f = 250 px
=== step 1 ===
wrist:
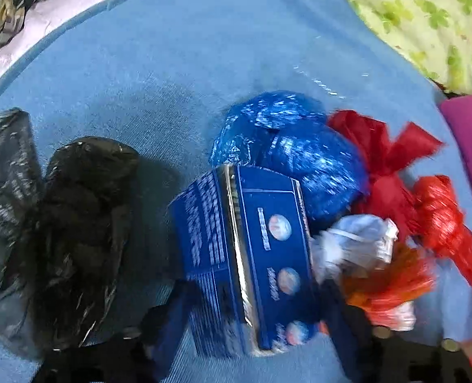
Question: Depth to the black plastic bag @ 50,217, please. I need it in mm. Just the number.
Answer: 85

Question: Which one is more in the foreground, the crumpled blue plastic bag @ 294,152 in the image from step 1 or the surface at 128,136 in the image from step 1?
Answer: crumpled blue plastic bag @ 294,152 in the image from step 1

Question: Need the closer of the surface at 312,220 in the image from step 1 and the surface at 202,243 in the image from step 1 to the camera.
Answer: surface at 202,243 in the image from step 1

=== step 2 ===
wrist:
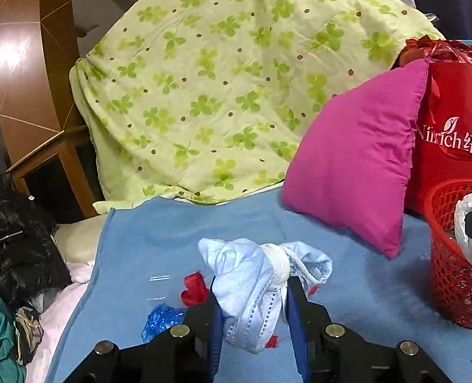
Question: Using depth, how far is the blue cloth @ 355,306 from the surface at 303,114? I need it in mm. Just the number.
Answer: 739

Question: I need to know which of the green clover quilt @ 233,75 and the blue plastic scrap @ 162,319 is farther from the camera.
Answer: green clover quilt

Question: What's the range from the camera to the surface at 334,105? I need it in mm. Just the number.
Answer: 552

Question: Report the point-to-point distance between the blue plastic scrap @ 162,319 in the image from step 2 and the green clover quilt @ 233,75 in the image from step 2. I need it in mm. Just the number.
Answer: 956

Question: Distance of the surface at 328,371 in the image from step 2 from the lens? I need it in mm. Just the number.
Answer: 57

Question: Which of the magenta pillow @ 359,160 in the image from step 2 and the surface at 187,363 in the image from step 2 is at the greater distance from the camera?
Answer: magenta pillow @ 359,160 in the image from step 2

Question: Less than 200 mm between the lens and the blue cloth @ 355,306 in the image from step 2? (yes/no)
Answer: No.

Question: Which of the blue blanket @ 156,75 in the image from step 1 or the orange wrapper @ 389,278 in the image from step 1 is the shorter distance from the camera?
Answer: orange wrapper

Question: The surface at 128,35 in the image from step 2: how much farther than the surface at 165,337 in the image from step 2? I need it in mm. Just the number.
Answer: 854

